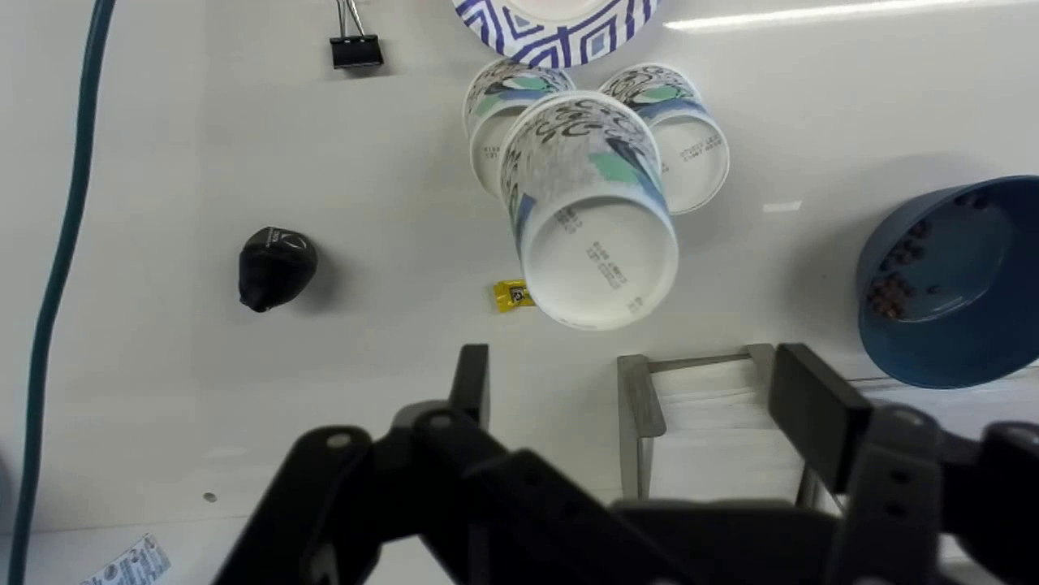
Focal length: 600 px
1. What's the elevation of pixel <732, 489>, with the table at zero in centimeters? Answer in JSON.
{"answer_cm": 9.3}
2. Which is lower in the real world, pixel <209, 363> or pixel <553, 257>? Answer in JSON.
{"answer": "pixel <209, 363>"}
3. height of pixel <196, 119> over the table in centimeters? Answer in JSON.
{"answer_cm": 0.0}
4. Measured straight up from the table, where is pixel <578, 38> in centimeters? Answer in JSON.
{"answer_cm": 2.6}
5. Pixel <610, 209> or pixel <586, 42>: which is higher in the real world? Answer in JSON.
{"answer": "pixel <610, 209>"}
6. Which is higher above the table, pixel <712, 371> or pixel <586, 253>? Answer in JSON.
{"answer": "pixel <586, 253>"}
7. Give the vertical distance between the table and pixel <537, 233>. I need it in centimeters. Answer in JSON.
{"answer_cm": 23.0}
